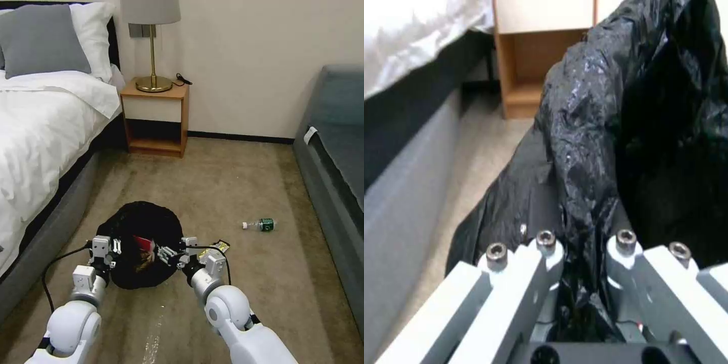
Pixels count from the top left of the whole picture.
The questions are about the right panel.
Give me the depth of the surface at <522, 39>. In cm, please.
121.1 cm.
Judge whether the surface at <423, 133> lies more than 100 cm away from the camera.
Nope.
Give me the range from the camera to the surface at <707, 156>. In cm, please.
21.8 cm.
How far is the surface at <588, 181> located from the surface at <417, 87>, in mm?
599 mm.
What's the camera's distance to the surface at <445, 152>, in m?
0.730 m.
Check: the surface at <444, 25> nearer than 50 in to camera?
Yep.
